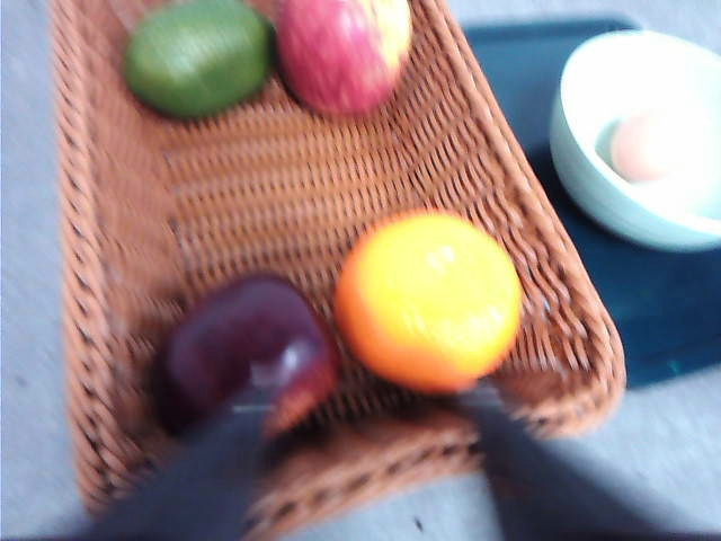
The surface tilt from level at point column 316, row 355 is 38°.
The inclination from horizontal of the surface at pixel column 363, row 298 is 47°.
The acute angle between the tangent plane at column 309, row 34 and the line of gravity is 26°.
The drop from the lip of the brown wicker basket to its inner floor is 0.054 meters.
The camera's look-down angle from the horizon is 62°.
